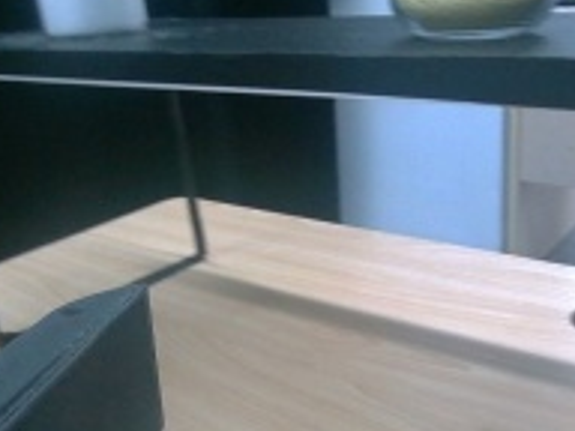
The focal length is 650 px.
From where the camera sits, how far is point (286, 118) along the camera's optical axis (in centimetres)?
200.5

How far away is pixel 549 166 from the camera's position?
170.0 centimetres

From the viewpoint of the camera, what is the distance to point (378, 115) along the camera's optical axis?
200.7 centimetres

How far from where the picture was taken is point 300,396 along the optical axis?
480 mm

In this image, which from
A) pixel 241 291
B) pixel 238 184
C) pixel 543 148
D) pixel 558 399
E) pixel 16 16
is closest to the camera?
pixel 558 399

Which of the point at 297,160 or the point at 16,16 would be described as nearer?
the point at 16,16

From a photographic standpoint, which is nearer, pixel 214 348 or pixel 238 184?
pixel 214 348

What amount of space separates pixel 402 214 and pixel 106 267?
1.402 meters

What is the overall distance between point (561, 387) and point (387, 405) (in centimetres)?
13.0

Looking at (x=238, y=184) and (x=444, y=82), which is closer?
(x=444, y=82)

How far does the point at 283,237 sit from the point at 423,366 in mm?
348

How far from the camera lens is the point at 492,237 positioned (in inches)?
73.02

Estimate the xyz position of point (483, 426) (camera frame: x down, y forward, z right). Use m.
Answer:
(0.143, 0.418, 0.133)

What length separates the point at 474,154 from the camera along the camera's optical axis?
1821 mm

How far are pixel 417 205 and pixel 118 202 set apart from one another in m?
0.872

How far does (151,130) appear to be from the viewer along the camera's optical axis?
1721mm

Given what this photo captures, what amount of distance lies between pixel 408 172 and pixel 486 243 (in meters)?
0.327

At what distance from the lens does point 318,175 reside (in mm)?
2128

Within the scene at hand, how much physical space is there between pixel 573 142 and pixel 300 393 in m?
1.407

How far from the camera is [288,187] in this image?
2.057 meters

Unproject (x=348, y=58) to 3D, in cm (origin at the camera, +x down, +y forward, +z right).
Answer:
(-6.2, 26.2, 2.5)

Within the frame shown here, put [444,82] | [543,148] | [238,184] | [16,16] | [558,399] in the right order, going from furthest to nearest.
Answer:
[238,184] > [543,148] > [16,16] > [558,399] > [444,82]

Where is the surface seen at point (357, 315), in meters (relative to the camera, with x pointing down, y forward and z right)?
(0.093, 0.597, 0.066)
